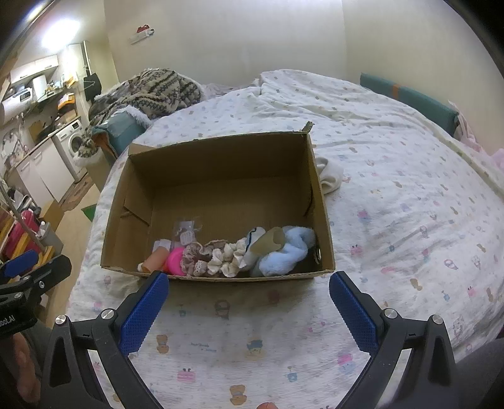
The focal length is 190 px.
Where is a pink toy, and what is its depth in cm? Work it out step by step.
Pixel: (175, 260)
Opposite edges: (174, 248), (174, 275)
Size in pixels = 275 - 248 = 27 px
Physical size ≈ 3.7 cm
Depth = focal length * physical size / size in pixels = 190 * 3.7 / 27 = 26.0 cm
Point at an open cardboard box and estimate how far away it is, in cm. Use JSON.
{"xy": [318, 189], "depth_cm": 20.6}
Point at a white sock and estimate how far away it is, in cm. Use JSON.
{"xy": [330, 176], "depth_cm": 31.7}
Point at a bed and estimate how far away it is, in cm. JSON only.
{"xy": [394, 195], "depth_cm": 31.5}
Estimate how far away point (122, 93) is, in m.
0.66
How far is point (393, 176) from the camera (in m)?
0.36
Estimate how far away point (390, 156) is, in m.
0.42
